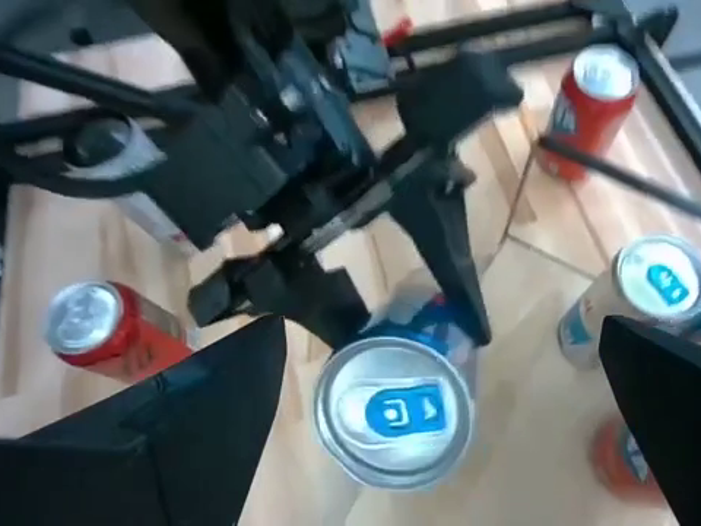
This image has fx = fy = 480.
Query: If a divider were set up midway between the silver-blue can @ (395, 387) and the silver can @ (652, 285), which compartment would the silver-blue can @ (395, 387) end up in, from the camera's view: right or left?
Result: Left
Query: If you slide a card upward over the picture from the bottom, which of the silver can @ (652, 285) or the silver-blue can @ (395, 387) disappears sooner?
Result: The silver-blue can
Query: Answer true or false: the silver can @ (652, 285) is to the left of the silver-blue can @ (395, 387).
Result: False
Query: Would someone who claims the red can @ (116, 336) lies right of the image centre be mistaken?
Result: Yes
